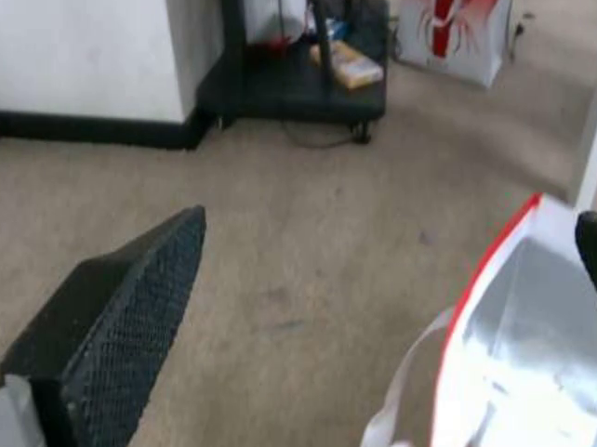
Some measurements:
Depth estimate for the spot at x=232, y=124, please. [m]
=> 1.064 metres.
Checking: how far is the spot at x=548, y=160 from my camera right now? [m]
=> 0.929 metres.
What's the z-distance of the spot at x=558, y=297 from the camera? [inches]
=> 12.6 inches.
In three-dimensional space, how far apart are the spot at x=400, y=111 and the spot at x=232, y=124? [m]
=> 0.408 metres.
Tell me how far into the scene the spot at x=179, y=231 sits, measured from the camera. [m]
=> 0.104 metres.
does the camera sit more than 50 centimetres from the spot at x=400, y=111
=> Yep.
